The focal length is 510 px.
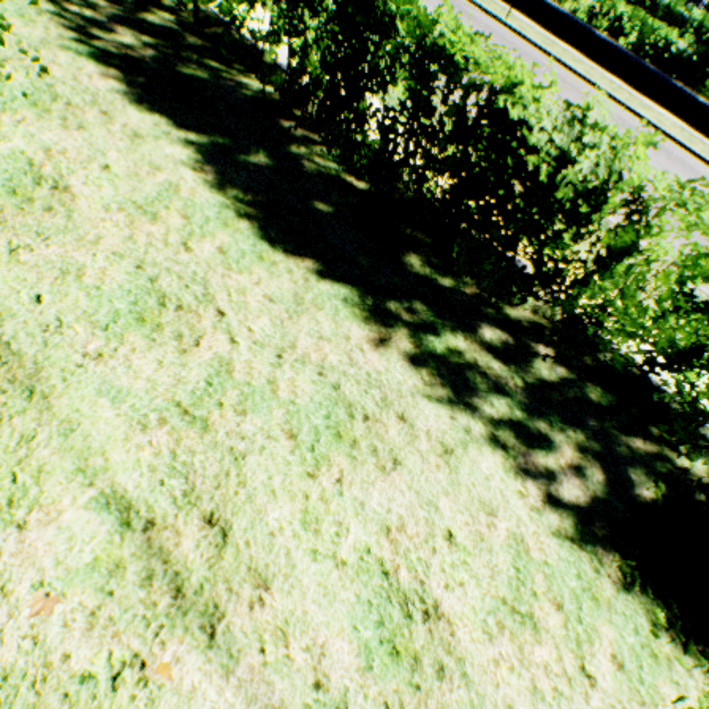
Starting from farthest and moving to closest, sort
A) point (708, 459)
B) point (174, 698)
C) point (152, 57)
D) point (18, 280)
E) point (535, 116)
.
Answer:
1. point (152, 57)
2. point (708, 459)
3. point (535, 116)
4. point (18, 280)
5. point (174, 698)

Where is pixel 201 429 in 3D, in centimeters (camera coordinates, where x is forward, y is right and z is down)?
(307, -90, 46)

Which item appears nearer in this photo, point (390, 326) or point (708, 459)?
point (390, 326)

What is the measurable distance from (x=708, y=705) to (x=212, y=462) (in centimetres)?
335

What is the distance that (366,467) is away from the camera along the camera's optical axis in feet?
10.8

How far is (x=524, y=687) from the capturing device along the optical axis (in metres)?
2.67

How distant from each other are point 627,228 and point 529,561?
8.58 feet

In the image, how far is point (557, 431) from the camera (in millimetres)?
4162

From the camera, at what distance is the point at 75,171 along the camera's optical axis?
4225 millimetres

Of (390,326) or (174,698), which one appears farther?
(390,326)

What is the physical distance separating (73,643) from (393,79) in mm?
4908

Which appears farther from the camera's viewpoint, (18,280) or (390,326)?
(390,326)

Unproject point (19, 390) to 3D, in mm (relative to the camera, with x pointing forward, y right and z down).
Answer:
(2858, -1818, 201)

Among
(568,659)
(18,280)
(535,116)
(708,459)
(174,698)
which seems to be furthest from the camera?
(708,459)

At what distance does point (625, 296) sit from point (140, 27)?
6402 millimetres

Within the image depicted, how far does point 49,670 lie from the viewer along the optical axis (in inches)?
82.9

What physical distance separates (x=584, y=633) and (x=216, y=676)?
219cm

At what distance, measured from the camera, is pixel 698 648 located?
10.5 ft

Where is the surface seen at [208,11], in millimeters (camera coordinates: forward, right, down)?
(7276, -2011, -4740)

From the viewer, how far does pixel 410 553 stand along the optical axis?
2.98m

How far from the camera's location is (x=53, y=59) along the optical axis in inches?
206

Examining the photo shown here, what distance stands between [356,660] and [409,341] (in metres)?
2.46

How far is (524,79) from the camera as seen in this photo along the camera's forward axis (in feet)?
13.3
